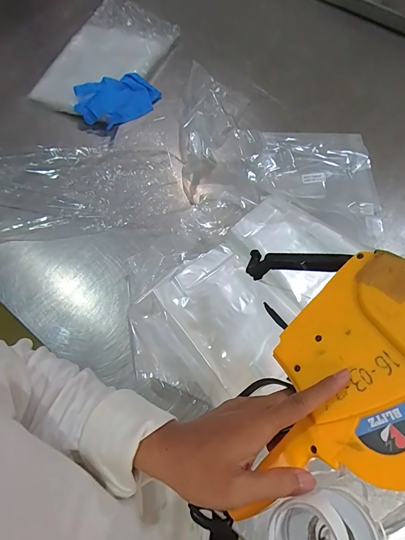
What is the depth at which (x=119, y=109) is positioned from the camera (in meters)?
0.701

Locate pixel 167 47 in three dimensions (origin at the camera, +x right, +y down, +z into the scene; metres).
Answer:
(-0.081, -0.518, 0.774)

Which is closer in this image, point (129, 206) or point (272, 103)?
point (129, 206)

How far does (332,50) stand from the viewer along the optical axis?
2.396ft

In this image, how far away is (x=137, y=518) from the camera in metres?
0.309

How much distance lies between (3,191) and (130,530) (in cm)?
61.2

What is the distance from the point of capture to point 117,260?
1.979 ft

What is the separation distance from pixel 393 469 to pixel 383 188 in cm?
53.9

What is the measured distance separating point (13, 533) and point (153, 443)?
0.112m

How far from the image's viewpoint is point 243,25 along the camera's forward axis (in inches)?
30.75

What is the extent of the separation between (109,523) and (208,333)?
271 millimetres

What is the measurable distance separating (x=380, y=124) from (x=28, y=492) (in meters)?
0.797

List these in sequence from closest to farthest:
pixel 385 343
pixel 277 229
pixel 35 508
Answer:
pixel 35 508 < pixel 385 343 < pixel 277 229

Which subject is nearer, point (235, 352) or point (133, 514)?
point (133, 514)

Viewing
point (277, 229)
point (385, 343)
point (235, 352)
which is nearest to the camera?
point (385, 343)

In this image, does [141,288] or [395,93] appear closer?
[141,288]

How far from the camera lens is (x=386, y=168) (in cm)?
64.8

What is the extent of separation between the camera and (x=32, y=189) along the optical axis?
63.9cm

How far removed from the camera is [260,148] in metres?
0.612

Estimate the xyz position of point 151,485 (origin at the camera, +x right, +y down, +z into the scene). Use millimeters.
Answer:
(-54, 226, 349)

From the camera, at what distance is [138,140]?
0.678 meters

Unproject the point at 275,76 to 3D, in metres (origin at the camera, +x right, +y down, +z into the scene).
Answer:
(0.163, -0.430, 0.737)

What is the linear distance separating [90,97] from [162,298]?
475 mm
